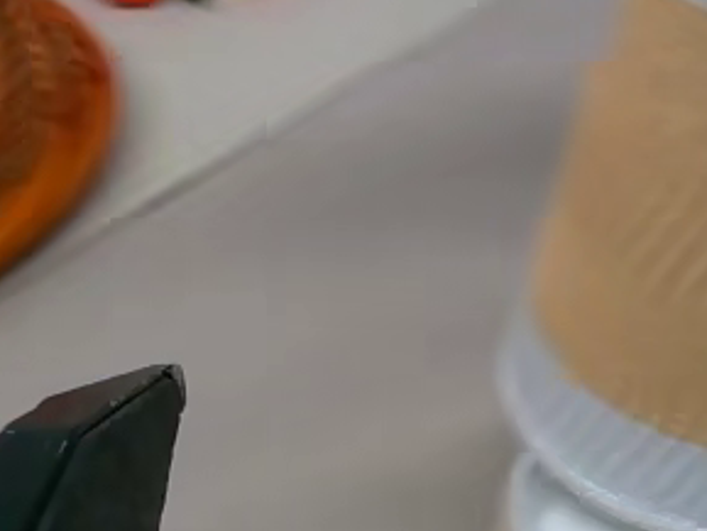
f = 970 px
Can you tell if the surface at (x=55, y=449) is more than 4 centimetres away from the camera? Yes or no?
yes
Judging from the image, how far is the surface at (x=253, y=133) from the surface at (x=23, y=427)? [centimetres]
32.1 centimetres
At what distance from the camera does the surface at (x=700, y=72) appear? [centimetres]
11.2 centimetres
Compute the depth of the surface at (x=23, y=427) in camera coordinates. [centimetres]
8.0 centimetres
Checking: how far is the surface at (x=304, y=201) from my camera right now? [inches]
14.1 inches
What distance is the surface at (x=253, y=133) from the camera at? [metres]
0.393 metres
